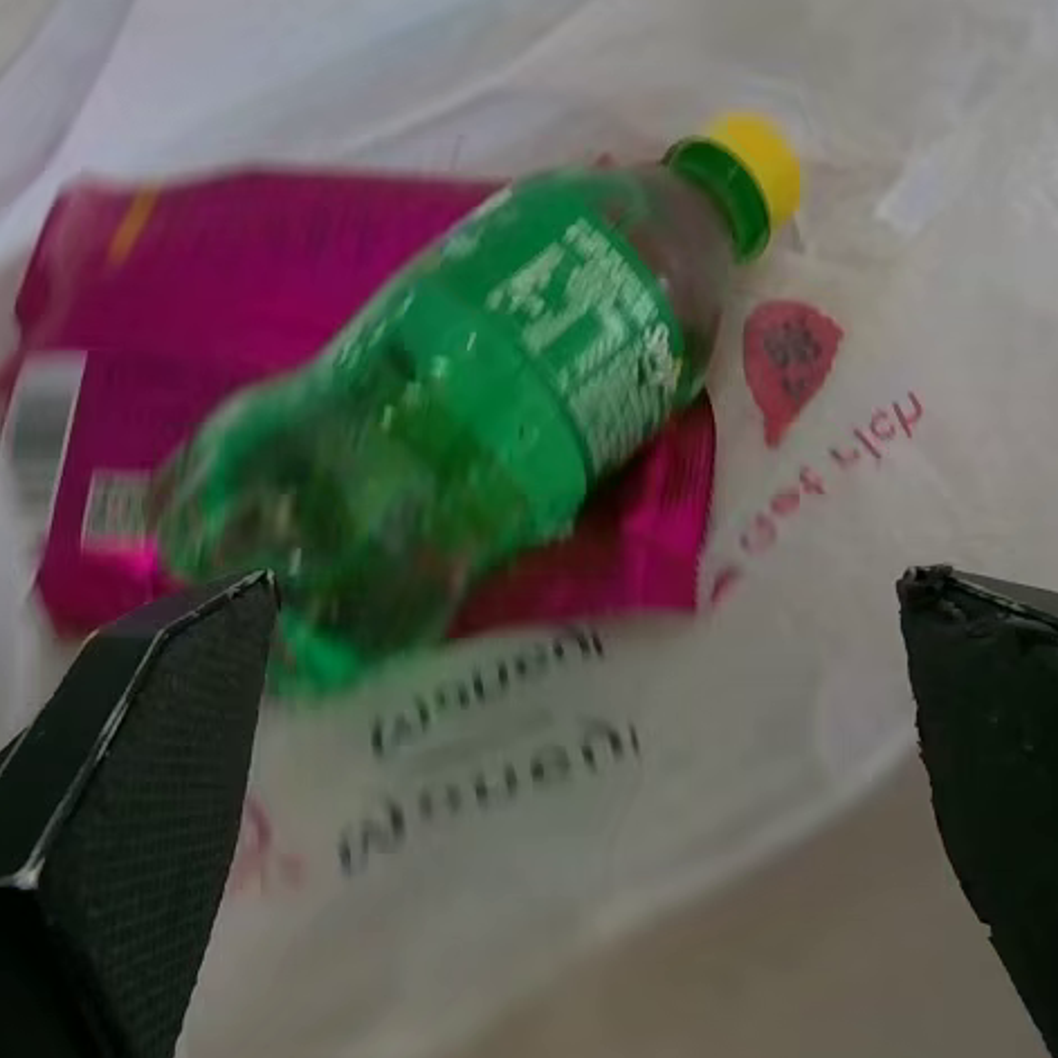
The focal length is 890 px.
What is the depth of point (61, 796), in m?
0.060
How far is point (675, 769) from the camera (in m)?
0.147
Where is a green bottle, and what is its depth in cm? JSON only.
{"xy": [445, 441], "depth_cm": 14.4}
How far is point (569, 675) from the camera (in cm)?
16.5
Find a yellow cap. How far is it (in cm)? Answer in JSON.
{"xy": [753, 142], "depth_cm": 18.3}
